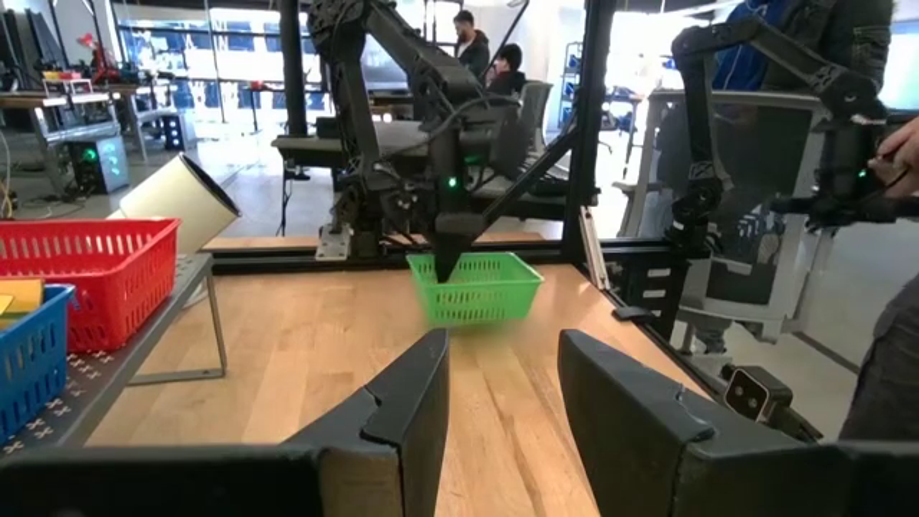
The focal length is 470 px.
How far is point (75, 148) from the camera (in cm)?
371.0
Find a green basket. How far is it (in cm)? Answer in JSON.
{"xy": [486, 295], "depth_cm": 58.0}
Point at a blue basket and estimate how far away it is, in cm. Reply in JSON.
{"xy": [33, 339], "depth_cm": 23.3}
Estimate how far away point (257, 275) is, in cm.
73.9
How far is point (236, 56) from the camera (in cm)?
406.4
